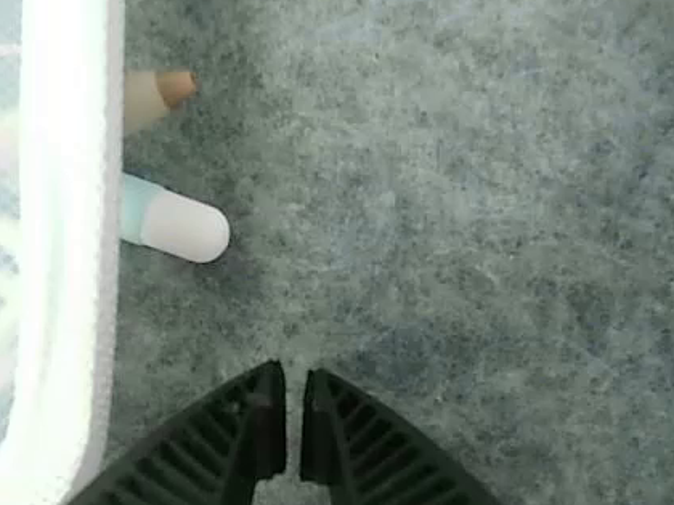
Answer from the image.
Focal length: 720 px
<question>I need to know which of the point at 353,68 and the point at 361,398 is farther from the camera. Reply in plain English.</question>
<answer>The point at 353,68 is deeper.</answer>
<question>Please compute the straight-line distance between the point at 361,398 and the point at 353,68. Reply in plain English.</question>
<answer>The distance is about 68 mm.</answer>
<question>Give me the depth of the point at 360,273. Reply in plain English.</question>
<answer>About 140 mm.</answer>
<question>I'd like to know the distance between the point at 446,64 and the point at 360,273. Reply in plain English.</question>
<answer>Somewhere around 46 mm.</answer>
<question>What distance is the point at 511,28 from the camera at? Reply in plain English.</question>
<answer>I'd say 147 mm.</answer>
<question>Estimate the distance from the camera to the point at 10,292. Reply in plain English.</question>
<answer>130 mm.</answer>
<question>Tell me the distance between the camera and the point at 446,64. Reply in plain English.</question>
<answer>I'd say 146 mm.</answer>
